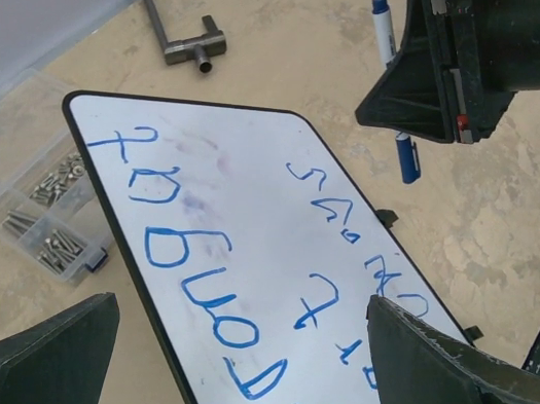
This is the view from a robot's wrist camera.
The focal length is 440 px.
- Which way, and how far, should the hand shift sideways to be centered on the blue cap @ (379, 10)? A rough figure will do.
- right: 8 cm
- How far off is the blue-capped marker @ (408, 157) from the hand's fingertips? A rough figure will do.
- approx. 23 cm
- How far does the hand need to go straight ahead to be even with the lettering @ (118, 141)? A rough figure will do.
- approx. 22 cm
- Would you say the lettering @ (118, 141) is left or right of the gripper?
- left
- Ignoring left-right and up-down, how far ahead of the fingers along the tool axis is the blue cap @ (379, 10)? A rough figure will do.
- approx. 20 cm
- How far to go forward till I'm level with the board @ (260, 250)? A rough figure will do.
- approx. 15 cm
